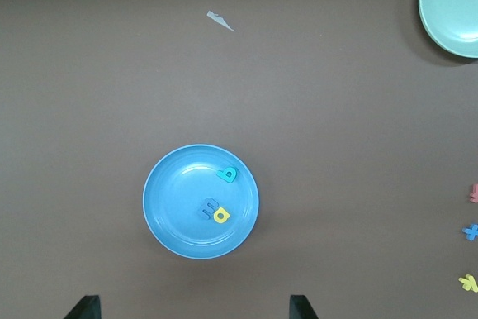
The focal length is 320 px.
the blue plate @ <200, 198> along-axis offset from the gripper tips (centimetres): 40
